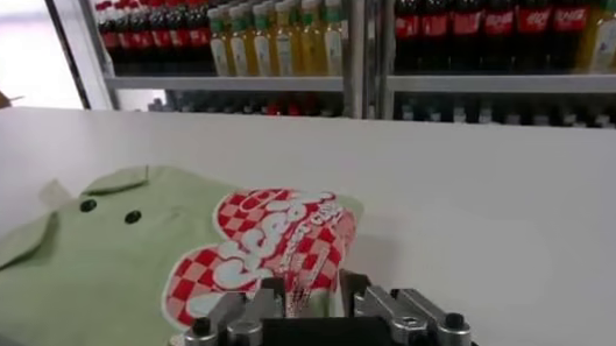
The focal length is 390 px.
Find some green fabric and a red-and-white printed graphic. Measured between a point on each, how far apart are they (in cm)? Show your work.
Green fabric: at (62, 288), depth ≈ 25.2 cm
Red-and-white printed graphic: at (287, 228), depth ≈ 26.0 cm
Difference in the image plane ≈ 15.3 cm
Depth difference = 26.0 - 25.2 = 0.8 cm
Straight-line distance = √(difference in the image plane² + depth difference²) = √(15.3² + 0.8²) = 15.3 cm
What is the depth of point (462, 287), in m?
0.269
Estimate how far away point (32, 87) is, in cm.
246.8
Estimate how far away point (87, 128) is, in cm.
64.7
